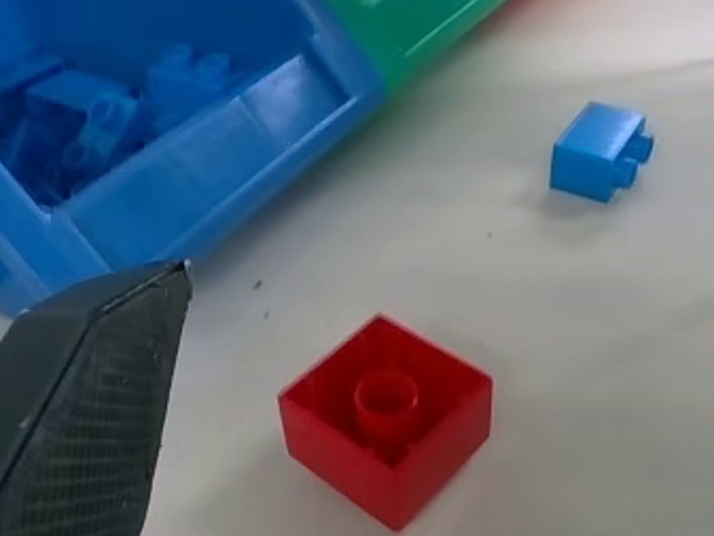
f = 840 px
Determine the physical width of the blue block at <600, 153>. (Unit: centimeters) Use a full sentence.
Answer: The span of the blue block at <600, 153> from edge to edge is 2.7 cm.
Give me the width of the red block at <388, 414>, please. (Unit: centimeters) Use a full sentence.
Answer: A gripper closing on the red block at <388, 414> needs an opening of about 3.6 cm.
Give an estimate of the distance between the red block at <388, 414> and the blue block at <600, 153>. (Unit: centimeters) Use a full sentence.
Answer: The segment joining the red block at <388, 414> and the blue block at <600, 153> has a length of 11.3 cm.
When you look at this photo, can you tell me which of the two, the blue block at <600, 153> or the red block at <388, 414>, is positioned farther away from the camera that took it? Use a full sentence.
Answer: Out of the blue block at <600, 153> and the red block at <388, 414>, the one further from the camera is the blue block.
